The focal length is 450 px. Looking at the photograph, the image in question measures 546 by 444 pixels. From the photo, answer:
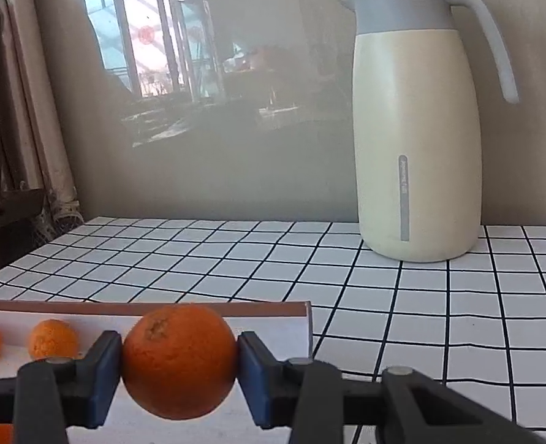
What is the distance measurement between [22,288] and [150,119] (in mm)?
312

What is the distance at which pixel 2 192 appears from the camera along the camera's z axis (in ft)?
2.088

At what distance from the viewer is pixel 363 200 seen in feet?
1.501

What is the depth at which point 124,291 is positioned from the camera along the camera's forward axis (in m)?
0.437

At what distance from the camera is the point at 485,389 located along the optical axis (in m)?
0.256

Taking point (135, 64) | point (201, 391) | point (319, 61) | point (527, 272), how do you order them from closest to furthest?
point (201, 391)
point (527, 272)
point (319, 61)
point (135, 64)

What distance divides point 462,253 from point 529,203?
14.8 cm

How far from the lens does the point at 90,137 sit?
69.2 centimetres

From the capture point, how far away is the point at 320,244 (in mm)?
501

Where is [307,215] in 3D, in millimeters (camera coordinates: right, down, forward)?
(46, -9, 606)

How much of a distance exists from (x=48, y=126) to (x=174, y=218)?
10.23 inches

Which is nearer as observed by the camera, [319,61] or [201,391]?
[201,391]

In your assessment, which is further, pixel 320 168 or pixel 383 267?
pixel 320 168

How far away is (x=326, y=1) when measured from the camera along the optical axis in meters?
0.507

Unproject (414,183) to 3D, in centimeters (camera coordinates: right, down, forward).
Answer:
(13.0, -3.5, 40.3)

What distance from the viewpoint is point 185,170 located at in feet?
2.137

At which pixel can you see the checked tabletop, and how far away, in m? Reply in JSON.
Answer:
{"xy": [497, 320], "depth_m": 0.322}

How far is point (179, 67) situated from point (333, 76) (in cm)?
21.5

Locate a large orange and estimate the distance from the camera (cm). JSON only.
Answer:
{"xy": [180, 360], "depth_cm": 11.1}
